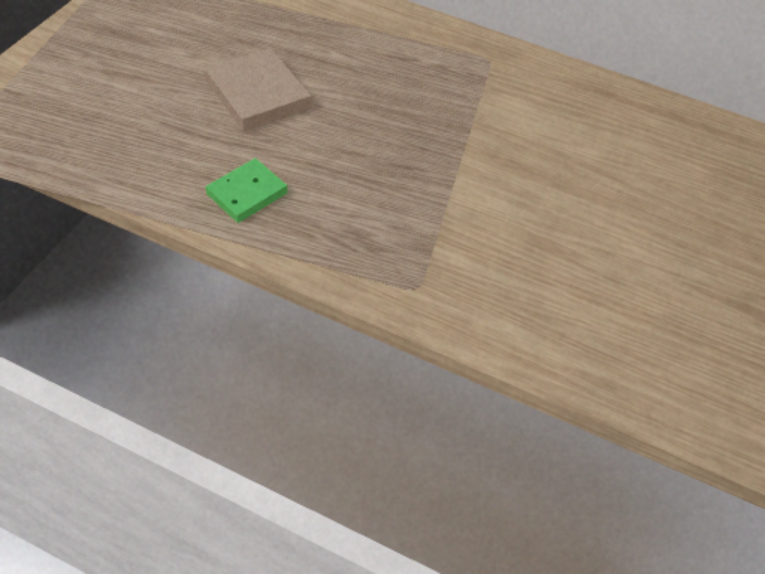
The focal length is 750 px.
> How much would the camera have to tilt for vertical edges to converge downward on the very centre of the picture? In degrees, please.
About 36 deg
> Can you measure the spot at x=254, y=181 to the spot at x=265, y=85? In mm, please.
About 160mm
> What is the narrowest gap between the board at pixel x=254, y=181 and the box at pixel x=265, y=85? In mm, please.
About 62mm
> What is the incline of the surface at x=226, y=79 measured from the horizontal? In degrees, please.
About 1 deg
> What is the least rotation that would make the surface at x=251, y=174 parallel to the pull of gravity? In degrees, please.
About 88 deg
